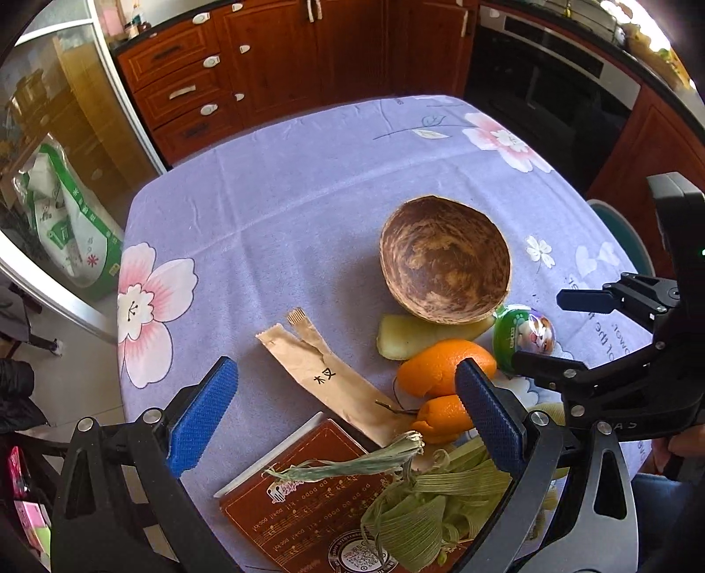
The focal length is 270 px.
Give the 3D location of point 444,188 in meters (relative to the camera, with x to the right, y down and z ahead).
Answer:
(0.105, -0.103, 0.259)

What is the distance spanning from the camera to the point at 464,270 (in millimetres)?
203

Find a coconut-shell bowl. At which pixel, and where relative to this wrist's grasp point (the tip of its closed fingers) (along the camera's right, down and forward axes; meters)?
(445, 260), offset (0.083, -0.056, 0.080)

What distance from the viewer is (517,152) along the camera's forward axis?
0.300 metres

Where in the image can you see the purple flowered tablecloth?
[309,212]

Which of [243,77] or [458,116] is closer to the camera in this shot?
[458,116]

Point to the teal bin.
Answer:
(626, 234)

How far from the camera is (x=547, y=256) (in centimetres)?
21.6

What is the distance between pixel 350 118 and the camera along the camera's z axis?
335 mm

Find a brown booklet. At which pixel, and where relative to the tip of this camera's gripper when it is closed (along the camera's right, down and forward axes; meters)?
[309, 498], offset (-0.020, 0.087, -0.011)

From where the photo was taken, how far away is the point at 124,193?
2.271ft

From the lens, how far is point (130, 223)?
0.268m

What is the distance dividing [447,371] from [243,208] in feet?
0.778

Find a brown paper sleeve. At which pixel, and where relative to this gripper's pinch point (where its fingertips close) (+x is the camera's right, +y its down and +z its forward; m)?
[317, 370], offset (-0.018, 0.022, 0.045)

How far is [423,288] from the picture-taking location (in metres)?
0.201

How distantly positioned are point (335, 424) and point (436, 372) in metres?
0.066

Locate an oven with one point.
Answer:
(551, 79)

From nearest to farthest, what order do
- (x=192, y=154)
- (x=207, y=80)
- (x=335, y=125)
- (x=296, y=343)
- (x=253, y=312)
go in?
(x=296, y=343) < (x=253, y=312) < (x=335, y=125) < (x=207, y=80) < (x=192, y=154)

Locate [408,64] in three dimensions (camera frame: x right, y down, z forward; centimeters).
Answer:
(31.0, -107.2, 95.5)

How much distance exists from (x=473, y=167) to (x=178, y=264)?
1.129 feet

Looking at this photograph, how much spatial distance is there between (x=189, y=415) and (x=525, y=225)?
0.309 meters

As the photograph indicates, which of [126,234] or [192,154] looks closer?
[126,234]

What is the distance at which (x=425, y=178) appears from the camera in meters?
0.267
